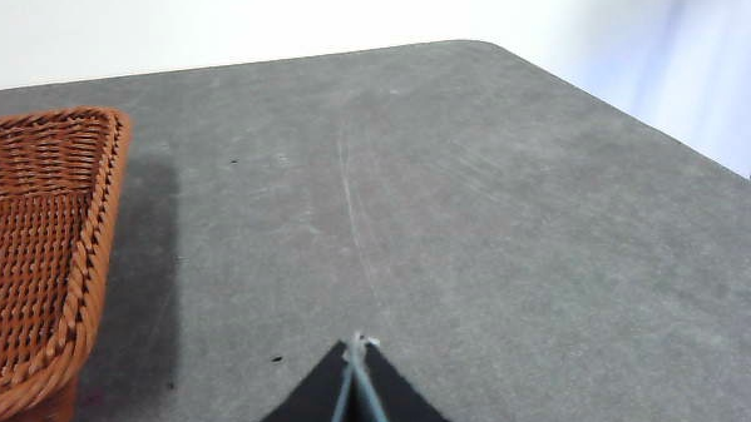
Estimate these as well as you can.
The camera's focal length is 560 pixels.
fingertips to the basket at <25, 246> along approach axis: 222 mm
lateral correction for the basket at <25, 246>: left
